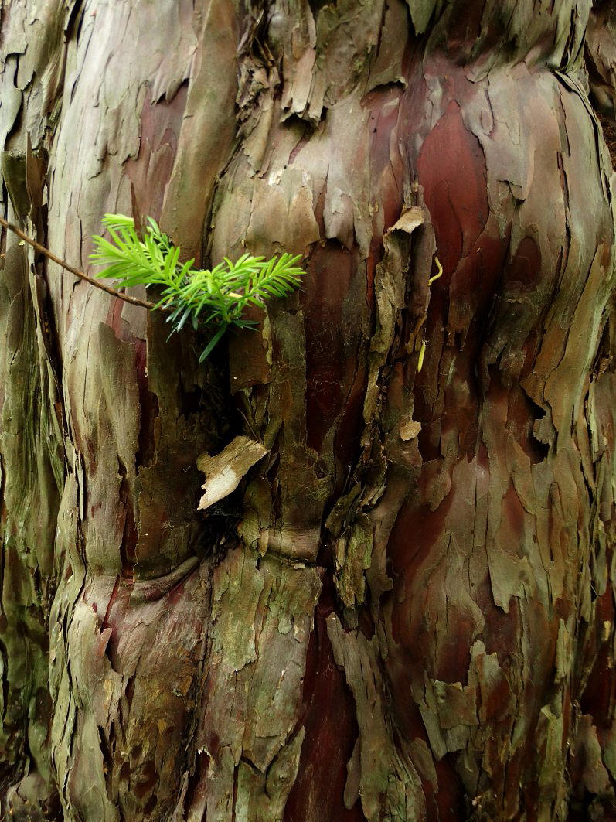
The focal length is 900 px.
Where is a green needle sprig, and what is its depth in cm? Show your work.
Position in the image: (190, 281)
Edges: (93, 251), (285, 296)
Size in pixels = √((285 - 93)² + (296 - 251)²) = 197 px
Physical size ≈ 9.5 cm
Depth = focal length · physical size / size in pixels = 900 · 9.5 / 197 = 43.4 cm
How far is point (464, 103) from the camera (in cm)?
49.2
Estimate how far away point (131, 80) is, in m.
0.492
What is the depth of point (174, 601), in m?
0.503
